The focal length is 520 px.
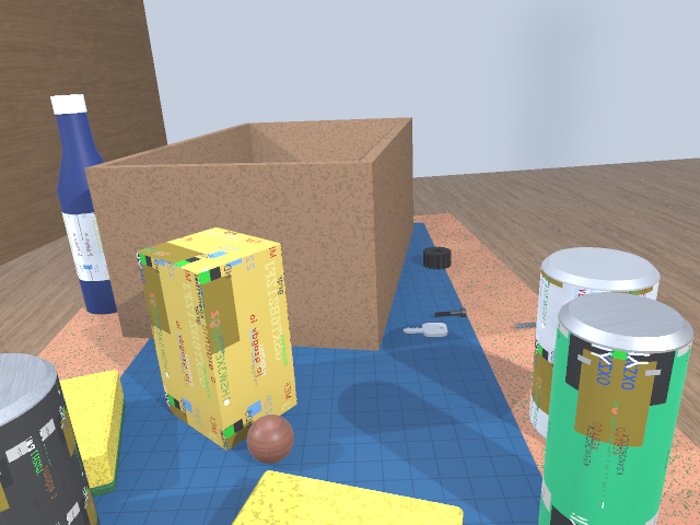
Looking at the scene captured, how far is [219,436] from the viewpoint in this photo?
1.175ft

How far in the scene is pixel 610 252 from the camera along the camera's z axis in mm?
336

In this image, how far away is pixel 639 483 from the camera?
230 mm

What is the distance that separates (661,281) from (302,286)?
253.7 centimetres

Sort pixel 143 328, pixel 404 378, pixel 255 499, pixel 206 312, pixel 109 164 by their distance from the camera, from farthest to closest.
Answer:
pixel 143 328, pixel 109 164, pixel 404 378, pixel 206 312, pixel 255 499

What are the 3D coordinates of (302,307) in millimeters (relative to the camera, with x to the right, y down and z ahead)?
(-43, 41, 474)

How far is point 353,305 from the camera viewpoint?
46.3cm

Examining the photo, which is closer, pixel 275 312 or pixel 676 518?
pixel 676 518

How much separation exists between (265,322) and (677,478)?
275 millimetres

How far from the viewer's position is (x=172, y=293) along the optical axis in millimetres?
341

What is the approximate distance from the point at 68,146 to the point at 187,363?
0.310 meters

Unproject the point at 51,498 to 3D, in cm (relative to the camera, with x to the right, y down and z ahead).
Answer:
(-14.2, 11.3, 24.9)

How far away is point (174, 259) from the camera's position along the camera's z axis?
0.336 metres

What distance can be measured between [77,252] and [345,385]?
33.6 cm

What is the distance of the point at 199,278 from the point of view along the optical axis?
1.028 feet

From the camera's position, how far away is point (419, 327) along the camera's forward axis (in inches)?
20.15

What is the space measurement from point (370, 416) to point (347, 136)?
497 mm

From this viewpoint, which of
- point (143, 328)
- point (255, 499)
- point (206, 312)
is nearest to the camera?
point (255, 499)

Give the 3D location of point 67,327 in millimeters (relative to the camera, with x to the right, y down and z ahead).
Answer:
(-300, 69, 554)

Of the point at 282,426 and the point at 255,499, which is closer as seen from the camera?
the point at 255,499

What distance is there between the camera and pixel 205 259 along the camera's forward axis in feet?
1.092

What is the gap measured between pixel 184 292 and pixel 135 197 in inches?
7.11
